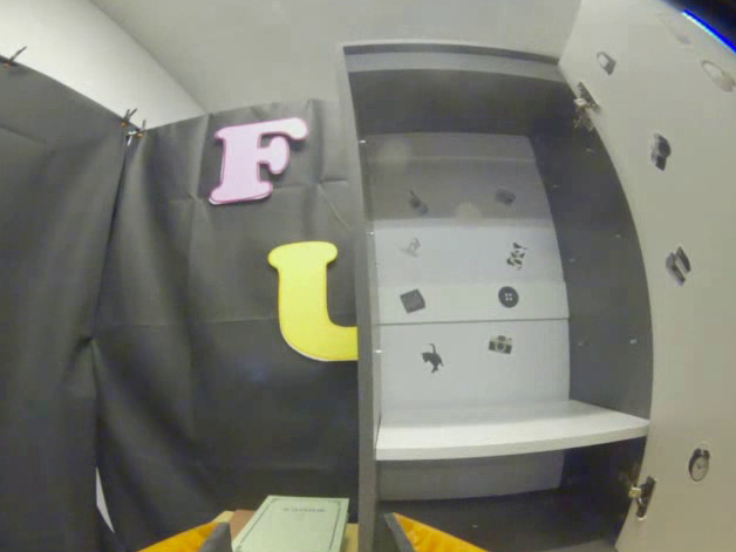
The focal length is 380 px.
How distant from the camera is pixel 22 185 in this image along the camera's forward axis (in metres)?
0.650

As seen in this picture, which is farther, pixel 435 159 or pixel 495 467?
pixel 435 159

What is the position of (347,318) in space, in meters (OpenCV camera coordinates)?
(-0.047, 0.110, 0.858)

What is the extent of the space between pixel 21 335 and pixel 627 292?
1.206m

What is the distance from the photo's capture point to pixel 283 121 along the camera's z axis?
3.723 ft

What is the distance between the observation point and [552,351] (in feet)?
2.152

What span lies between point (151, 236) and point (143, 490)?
0.855 meters

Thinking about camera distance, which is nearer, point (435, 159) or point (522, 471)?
point (522, 471)

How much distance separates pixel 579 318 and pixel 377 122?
1.947 ft

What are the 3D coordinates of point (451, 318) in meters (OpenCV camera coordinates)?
(0.159, 0.086, 0.690)

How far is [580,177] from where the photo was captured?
574 mm

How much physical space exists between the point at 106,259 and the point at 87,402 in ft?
1.602

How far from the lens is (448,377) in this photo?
0.660 metres

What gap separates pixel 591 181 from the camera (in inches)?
21.13

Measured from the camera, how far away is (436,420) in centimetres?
51.2

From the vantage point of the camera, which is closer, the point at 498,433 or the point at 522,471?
the point at 498,433

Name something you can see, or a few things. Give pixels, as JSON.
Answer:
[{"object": "cabinet door", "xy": [731, 299]}]

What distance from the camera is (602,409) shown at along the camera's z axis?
47.4 cm
